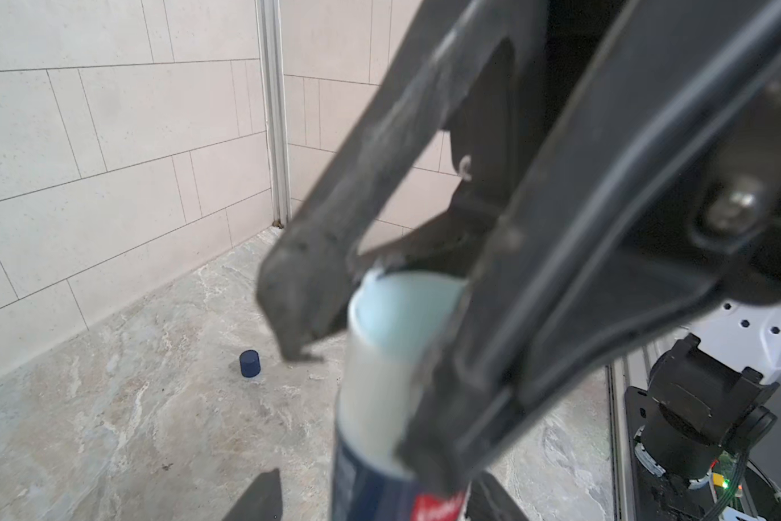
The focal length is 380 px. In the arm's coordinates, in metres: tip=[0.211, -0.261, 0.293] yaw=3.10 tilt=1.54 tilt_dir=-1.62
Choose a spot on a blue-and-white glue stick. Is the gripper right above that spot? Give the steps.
Blue-and-white glue stick: at (371, 516)
Where the gripper would land: (369, 493)
Offset right in the picture ~ 0.000 m
Offset up in the picture ~ -0.019 m
Picture right, in the arm's axes = (cos(yaw), sin(yaw)) = (cos(3.10), sin(3.10)) = (-0.999, 0.042)
Picture up, in the arm's axes = (-sin(yaw), cos(yaw)) = (-0.042, -0.999)
Move = offset right * picture right + offset up * picture up = 0.000 * (-0.999, 0.042) + (-0.019) * (-0.042, -0.999) = (0.001, 0.019) m
Goal = tip + move = (0.211, -0.261) + (0.001, 0.019) = (0.212, -0.242) m
Distance to move = sqrt(0.001**2 + 0.019**2) = 0.019 m
Lined up (within 0.02 m)? 0.019 < 0.02, so yes
